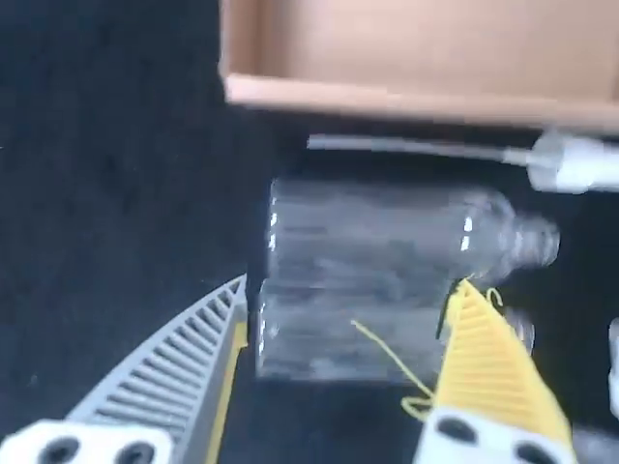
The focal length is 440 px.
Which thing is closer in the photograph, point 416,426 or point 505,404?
point 505,404

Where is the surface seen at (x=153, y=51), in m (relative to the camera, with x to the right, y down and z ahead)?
(-0.060, -0.072, 0.182)

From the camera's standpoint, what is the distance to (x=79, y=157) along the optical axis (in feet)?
0.63

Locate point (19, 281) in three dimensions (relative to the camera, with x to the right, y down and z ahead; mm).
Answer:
(-130, 26, 206)

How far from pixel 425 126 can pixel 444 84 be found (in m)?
0.02

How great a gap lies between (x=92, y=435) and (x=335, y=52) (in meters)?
0.16

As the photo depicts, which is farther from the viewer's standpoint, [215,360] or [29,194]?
[29,194]

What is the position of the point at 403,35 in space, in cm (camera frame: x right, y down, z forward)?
(4.2, -7.5, 17.5)

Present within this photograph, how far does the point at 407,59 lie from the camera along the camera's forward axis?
17.7cm

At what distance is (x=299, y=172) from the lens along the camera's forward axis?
7.45 inches

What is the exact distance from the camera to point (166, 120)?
0.616ft

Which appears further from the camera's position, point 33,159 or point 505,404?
point 33,159

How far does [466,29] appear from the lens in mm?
174

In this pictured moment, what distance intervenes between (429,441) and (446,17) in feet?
0.52

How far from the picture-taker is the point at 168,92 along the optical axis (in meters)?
0.18

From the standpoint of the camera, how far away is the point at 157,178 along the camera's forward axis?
0.633 ft

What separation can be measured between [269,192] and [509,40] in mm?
114

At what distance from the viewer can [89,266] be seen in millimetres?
203

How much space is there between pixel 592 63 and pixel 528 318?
11.0 centimetres

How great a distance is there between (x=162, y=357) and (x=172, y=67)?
0.13 metres

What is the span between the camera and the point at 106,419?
0.08 m
